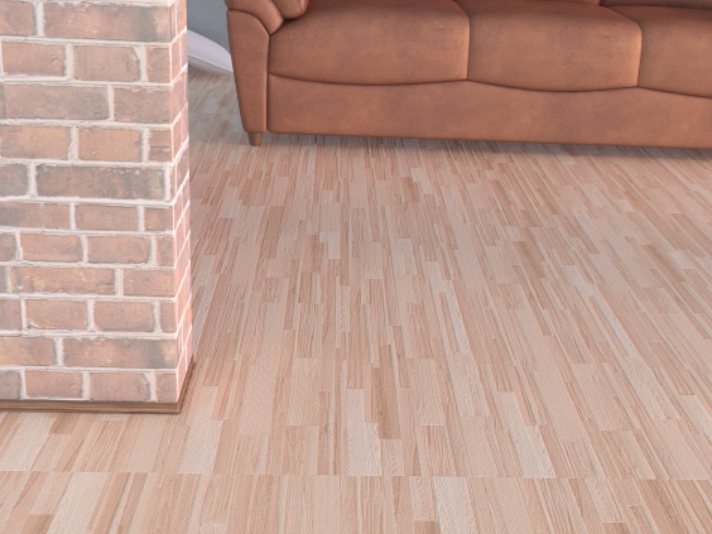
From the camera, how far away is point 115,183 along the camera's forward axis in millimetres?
1733

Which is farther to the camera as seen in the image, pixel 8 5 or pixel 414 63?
pixel 414 63

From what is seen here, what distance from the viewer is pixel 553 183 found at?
3.38 meters

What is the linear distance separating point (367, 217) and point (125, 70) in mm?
1352

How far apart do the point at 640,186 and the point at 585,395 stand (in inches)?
61.8

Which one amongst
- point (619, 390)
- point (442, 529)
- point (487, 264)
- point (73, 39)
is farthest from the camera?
point (487, 264)

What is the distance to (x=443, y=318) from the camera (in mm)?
2299

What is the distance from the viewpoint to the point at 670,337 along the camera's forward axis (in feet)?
7.34

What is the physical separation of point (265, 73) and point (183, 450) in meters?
2.05

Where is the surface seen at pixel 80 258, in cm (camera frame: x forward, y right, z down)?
(177, -43, -1)

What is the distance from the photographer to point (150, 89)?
1.69m

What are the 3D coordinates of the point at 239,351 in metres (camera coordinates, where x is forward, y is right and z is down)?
(2.11, -0.22, 0.16)

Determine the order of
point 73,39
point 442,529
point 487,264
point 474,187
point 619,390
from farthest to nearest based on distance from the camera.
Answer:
point 474,187
point 487,264
point 619,390
point 73,39
point 442,529

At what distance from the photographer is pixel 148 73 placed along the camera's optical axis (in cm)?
168

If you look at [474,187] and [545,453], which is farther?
[474,187]

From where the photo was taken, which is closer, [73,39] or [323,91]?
[73,39]

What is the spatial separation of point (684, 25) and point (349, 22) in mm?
1093

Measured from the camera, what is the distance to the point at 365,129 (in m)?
3.65

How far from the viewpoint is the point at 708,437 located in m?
1.83

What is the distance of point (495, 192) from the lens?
3254 mm

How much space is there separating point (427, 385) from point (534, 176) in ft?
5.27

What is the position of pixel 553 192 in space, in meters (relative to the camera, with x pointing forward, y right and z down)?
(3.28, 0.58, -0.22)

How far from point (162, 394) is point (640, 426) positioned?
0.80 m
